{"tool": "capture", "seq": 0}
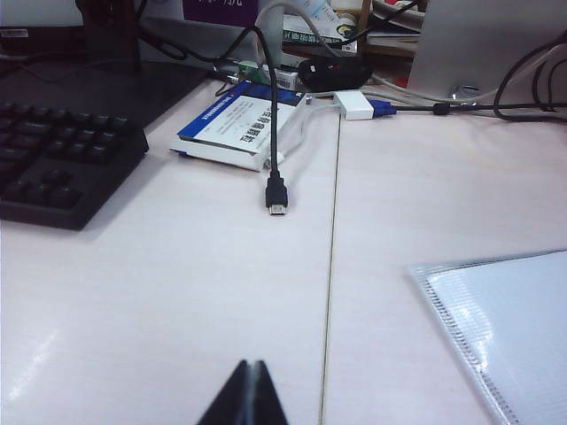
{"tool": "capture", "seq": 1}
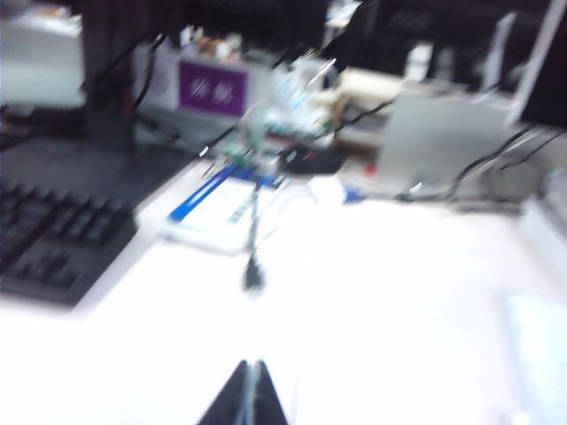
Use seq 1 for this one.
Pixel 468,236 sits 0.568 m from the camera.
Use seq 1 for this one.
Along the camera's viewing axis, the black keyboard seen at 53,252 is 0.365 m out.
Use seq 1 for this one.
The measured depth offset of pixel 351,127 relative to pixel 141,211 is 0.193 m.
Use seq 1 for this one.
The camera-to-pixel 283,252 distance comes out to 0.468 m.
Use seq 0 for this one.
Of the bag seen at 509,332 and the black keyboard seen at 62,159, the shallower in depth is the bag.
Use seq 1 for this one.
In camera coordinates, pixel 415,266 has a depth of 0.486 m.
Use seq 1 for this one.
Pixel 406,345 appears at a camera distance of 0.372 m.
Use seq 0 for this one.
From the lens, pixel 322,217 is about 0.359 m away.
